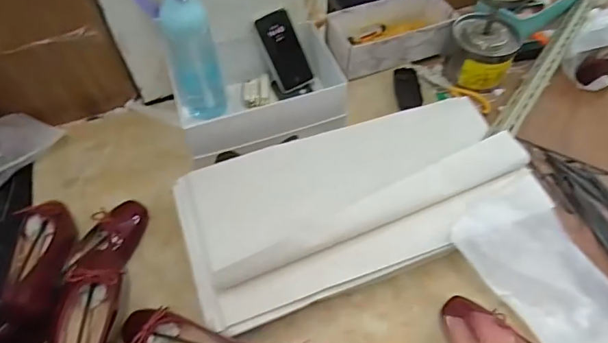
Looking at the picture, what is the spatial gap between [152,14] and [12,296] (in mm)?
450

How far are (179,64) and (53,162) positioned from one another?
0.969 feet

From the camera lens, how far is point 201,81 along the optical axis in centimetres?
82.2

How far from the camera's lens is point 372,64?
0.916 metres

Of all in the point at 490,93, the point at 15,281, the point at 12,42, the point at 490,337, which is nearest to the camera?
the point at 490,337

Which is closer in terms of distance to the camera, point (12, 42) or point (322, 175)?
point (322, 175)

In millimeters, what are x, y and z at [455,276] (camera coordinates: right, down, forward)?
(236, 162, 672)

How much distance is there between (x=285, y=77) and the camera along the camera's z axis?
35.11 inches

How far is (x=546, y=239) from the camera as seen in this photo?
26.46 inches

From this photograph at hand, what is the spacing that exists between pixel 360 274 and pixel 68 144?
590mm

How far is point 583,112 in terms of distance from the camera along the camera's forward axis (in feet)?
2.986

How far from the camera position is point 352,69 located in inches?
35.34

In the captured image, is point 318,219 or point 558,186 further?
point 558,186

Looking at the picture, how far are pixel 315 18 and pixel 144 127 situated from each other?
40.0cm

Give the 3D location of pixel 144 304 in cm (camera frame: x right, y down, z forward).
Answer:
(-24.8, 20.6, 69.2)

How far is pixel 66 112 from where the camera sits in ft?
2.990

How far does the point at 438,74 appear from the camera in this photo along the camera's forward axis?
95.6 cm

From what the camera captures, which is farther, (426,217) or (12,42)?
(12,42)

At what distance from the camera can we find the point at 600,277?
26.41 inches

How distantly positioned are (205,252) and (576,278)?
56.9 centimetres

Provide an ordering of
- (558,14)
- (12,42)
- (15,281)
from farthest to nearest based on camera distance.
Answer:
(558,14) > (12,42) > (15,281)

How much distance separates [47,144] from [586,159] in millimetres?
1051

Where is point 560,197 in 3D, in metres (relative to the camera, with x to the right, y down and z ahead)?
(0.473, 0.047, 0.784)
